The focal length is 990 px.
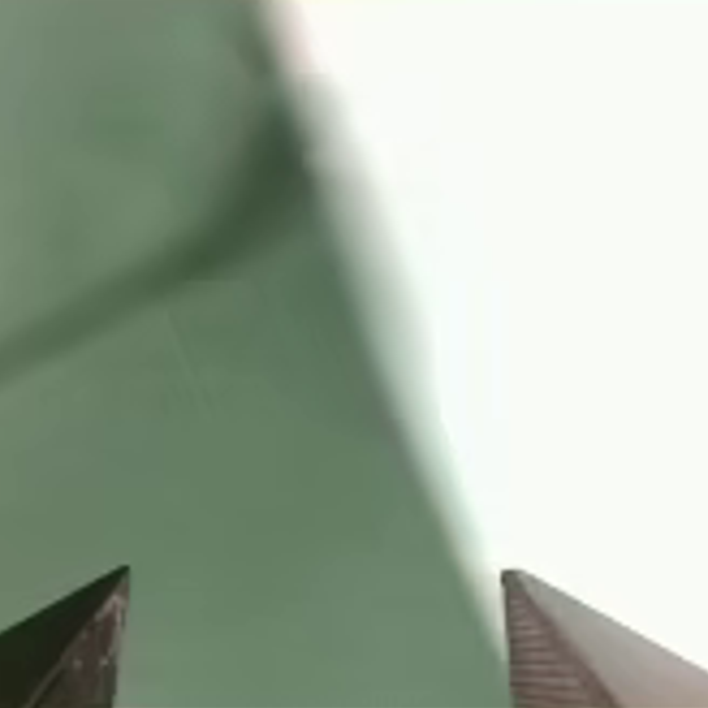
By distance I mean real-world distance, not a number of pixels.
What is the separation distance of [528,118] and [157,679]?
22.2cm

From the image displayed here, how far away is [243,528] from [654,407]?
13.1 cm

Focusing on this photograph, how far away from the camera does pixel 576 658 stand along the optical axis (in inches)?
6.13

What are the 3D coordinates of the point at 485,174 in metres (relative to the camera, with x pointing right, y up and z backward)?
(0.031, 0.042, -0.237)

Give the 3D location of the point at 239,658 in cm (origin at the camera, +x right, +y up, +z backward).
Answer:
(-3.7, -9.8, -31.4)

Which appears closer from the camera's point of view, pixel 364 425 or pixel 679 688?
pixel 679 688

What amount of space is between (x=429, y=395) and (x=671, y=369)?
2.43 inches

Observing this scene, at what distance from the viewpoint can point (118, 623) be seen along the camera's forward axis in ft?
0.59

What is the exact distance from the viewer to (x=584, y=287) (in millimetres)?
231

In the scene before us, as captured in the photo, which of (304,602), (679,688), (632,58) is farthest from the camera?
(304,602)

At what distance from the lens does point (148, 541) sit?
32.1 centimetres

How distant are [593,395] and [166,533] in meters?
0.15

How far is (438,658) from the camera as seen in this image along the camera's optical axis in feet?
0.91

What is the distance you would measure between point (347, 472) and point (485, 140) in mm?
99

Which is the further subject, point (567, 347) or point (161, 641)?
point (161, 641)

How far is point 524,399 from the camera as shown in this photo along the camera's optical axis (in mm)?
246

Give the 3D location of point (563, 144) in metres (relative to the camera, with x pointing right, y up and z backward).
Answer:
(0.047, 0.047, -0.226)

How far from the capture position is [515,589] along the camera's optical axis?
18.6 centimetres

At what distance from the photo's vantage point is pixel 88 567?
33.8 centimetres

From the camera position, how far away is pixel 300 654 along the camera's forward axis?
0.30m

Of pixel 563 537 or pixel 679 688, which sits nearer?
pixel 679 688

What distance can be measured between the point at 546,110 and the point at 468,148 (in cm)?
2.0

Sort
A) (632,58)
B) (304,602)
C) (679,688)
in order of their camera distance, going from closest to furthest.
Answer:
(679,688)
(632,58)
(304,602)
